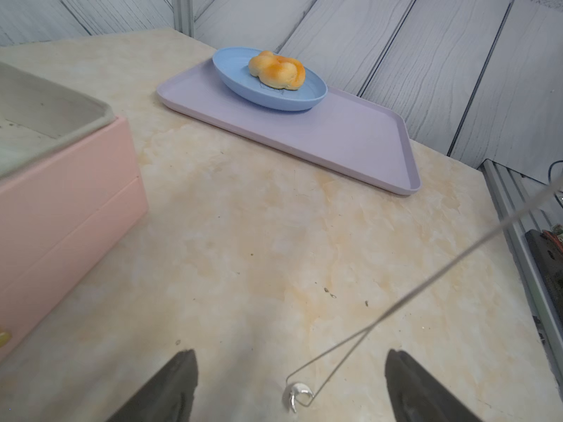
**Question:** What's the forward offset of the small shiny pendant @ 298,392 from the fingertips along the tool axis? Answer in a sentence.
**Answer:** The forward distance from the fingertips along the tool axis to the small shiny pendant @ 298,392 is 2.2 cm.

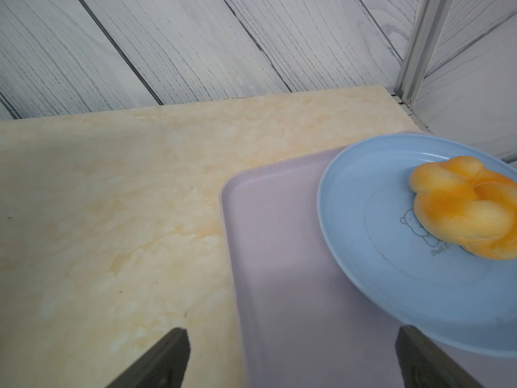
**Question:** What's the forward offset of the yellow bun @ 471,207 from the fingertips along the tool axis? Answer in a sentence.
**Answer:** The forward distance from the fingertips along the tool axis to the yellow bun @ 471,207 is 8.1 cm.

